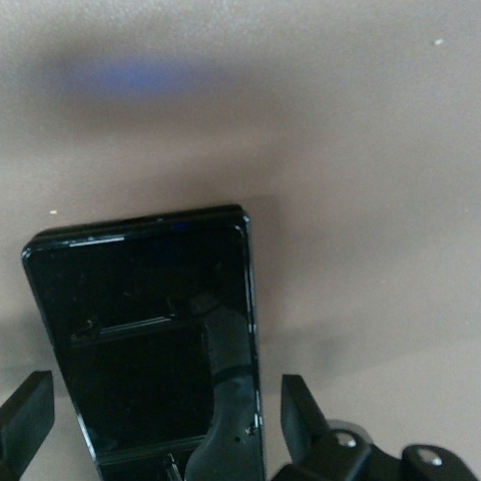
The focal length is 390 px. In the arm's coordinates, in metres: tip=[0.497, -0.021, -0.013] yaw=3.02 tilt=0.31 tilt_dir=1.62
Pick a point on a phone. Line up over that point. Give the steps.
Phone: pixel (146, 298)
Going straight down, the gripper lands at: (171, 383)
Error right in the image ≈ -0.006 m
Error up in the image ≈ 0.053 m
Image right, in the arm's axes = (cos(yaw), sin(yaw)) = (cos(3.02), sin(3.02)) = (-0.993, 0.121)
Image up, in the arm's axes = (-sin(yaw), cos(yaw)) = (-0.121, -0.993)
Move = error right × image right + error up × image up = -0.006 × (-0.993, 0.121) + 0.053 × (-0.121, -0.993) = (0.000, -0.053) m
Goal = tip + move = (0.497, -0.021) + (0.000, -0.053) = (0.497, -0.074) m
Distance to move = √(0.000² + (-0.053)²) = 0.053 m
Lined up to begin with (within 0.02 m)? 0.053 ≥ 0.02, so no
